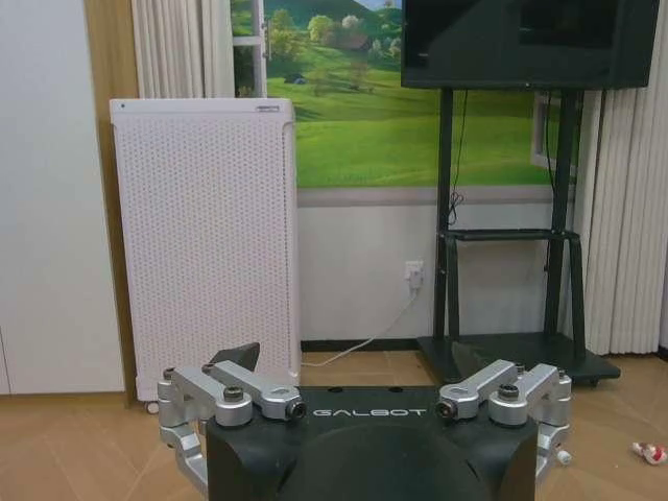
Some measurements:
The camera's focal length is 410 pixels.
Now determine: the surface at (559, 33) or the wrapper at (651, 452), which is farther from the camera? the surface at (559, 33)
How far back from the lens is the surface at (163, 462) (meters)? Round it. around 1.2 meters
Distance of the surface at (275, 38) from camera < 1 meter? no
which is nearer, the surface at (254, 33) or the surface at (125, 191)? the surface at (125, 191)
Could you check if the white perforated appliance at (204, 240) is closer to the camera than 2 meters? yes
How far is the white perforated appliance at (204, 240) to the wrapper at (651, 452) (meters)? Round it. around 1.5 meters
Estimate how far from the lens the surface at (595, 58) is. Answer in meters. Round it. around 1.5 meters
